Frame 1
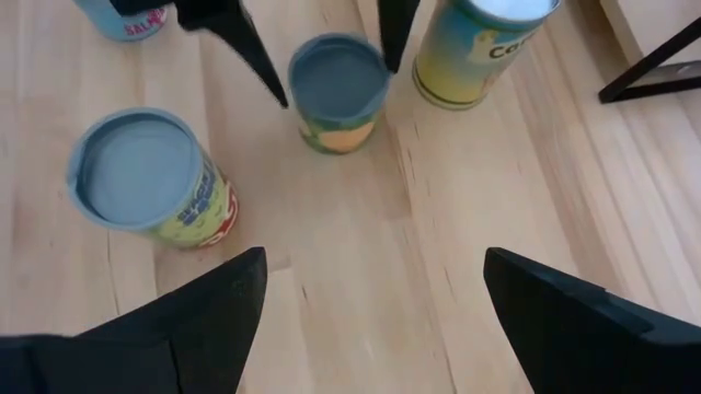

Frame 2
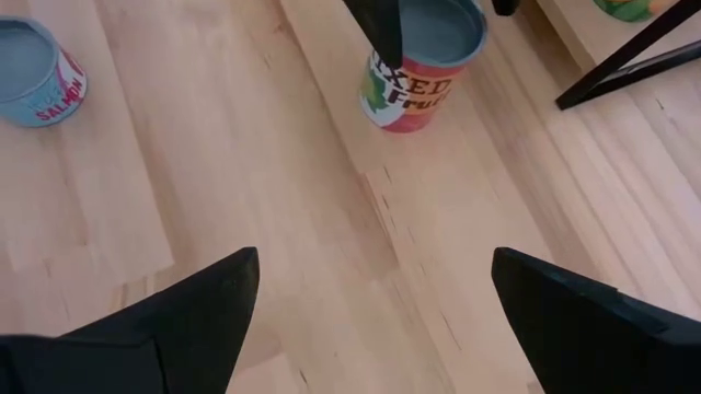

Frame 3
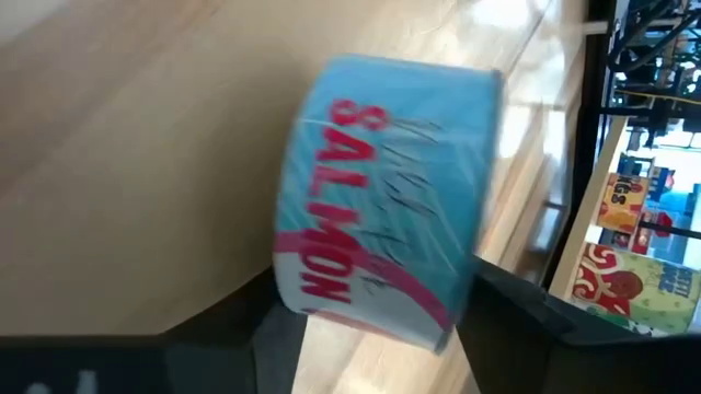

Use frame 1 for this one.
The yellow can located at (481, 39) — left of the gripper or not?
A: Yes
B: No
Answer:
B: No
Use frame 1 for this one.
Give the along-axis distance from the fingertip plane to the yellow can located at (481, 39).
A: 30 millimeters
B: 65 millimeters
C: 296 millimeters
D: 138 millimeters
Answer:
D: 138 millimeters
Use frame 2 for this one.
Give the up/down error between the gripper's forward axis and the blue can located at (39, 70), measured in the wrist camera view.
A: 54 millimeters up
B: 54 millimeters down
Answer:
A: 54 millimeters up
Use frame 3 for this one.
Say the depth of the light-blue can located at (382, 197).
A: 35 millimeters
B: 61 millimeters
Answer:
B: 61 millimeters
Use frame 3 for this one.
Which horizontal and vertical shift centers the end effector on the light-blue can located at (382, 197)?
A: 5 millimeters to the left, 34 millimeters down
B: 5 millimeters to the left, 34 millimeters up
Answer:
B: 5 millimeters to the left, 34 millimeters up
